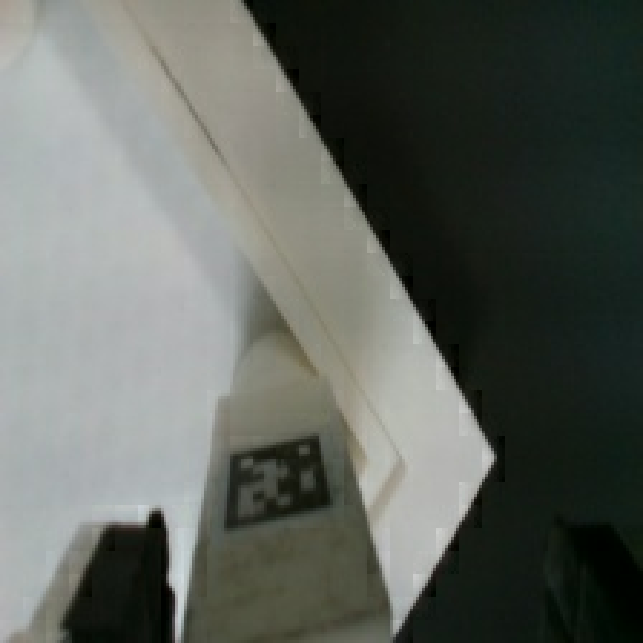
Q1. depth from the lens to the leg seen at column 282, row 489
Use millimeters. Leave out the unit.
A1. 88

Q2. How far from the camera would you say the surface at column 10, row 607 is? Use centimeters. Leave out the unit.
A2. 15.0

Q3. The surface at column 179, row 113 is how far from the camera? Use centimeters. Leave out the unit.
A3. 11.4

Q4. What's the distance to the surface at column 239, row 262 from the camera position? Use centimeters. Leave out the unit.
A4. 14.6

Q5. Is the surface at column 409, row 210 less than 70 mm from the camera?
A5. no

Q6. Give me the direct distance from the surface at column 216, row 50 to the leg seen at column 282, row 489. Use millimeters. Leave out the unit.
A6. 64

